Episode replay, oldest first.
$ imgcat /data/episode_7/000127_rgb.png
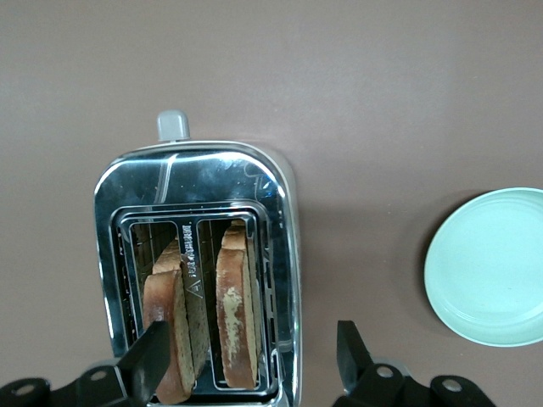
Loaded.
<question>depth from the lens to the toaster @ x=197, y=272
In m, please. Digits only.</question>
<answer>0.247</answer>
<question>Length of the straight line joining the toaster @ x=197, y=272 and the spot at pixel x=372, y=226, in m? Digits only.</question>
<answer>0.248</answer>
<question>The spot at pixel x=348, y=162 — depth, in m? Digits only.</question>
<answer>0.402</answer>
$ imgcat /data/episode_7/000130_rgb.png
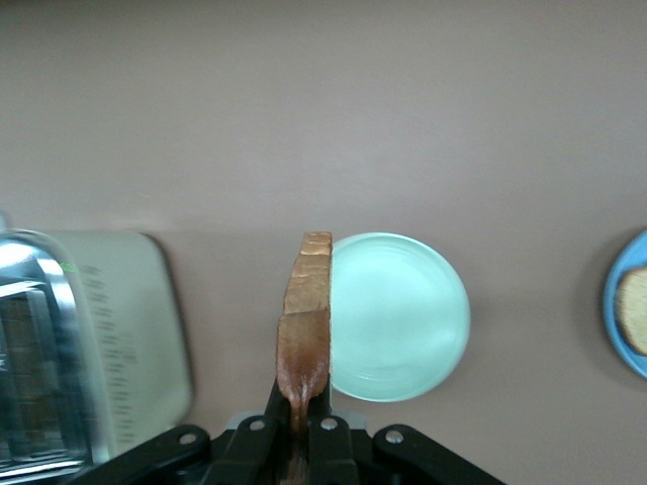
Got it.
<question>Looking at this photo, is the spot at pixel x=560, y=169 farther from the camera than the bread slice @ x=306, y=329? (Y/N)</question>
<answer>Y</answer>
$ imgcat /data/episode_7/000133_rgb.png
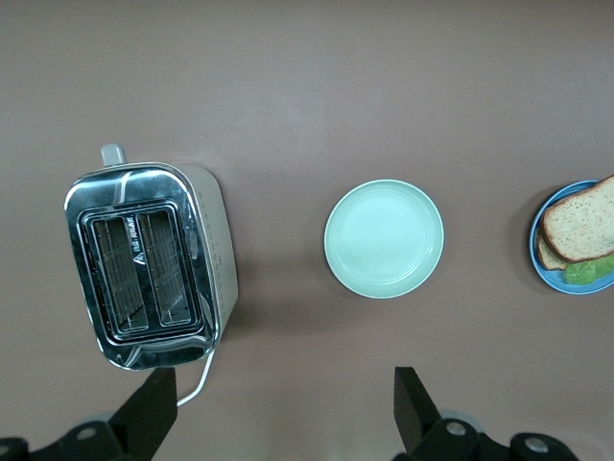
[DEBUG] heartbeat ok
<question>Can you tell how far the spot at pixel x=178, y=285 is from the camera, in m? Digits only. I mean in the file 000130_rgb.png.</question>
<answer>0.501</answer>
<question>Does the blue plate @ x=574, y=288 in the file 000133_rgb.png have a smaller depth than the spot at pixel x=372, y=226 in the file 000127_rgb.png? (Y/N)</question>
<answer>N</answer>
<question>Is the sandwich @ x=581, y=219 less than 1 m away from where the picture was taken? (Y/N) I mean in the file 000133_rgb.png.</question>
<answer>Y</answer>
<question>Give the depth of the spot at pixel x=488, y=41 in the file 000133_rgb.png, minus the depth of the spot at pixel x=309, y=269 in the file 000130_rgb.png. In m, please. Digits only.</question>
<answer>0.406</answer>
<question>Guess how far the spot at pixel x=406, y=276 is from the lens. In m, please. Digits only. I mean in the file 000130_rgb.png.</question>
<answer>0.469</answer>
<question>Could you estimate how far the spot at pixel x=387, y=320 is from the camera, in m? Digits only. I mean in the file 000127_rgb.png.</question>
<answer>0.433</answer>
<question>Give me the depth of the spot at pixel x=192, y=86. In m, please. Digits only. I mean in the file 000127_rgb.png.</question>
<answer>0.400</answer>
